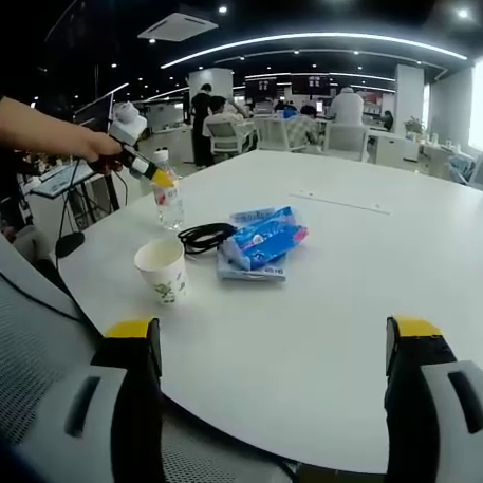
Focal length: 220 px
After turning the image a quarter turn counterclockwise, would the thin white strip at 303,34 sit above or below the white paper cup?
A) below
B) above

B)

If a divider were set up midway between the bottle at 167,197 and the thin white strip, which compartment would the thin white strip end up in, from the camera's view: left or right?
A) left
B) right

B)

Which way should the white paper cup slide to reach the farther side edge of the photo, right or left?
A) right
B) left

A)

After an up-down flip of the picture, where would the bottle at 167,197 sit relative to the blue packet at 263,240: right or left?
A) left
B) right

A)

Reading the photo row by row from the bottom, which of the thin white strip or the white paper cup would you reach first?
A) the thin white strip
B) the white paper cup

B)

